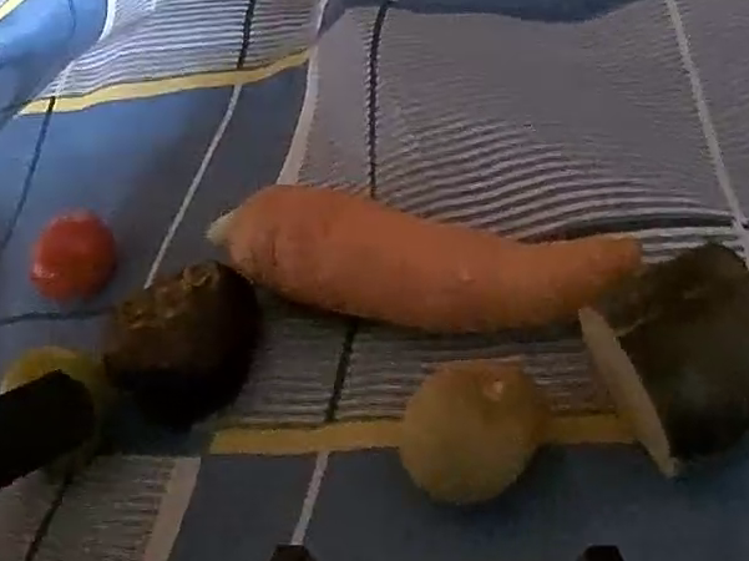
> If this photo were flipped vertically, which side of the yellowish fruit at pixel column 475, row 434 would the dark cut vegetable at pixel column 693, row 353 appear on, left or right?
right
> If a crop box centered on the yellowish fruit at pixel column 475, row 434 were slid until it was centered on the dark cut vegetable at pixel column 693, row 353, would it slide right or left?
right
